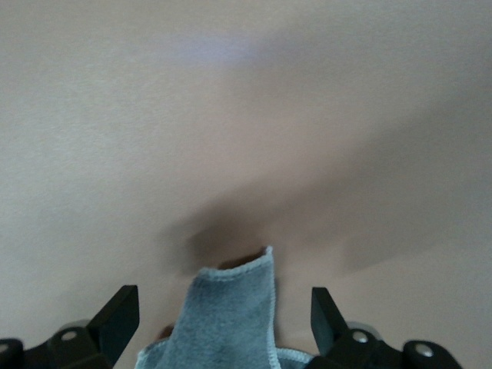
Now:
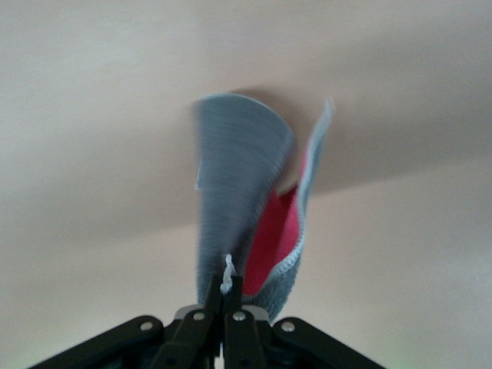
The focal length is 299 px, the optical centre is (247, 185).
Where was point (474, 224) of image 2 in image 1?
out of view
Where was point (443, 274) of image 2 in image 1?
out of view
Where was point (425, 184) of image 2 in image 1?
[406, 270]
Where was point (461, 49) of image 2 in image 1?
[367, 10]
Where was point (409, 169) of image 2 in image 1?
[364, 253]
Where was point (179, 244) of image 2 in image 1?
out of view
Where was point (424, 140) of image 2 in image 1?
[370, 196]
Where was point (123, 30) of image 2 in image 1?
out of view
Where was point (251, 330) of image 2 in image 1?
on the gripper
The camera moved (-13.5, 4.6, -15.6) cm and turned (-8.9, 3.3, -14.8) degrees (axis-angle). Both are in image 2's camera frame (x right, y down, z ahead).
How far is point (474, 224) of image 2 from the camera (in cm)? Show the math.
Match in image 1: out of view, so can't triangulate
Depth ≈ 36.3 cm
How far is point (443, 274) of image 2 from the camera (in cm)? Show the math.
Match in image 1: out of view, so can't triangulate
Depth ≈ 40.0 cm
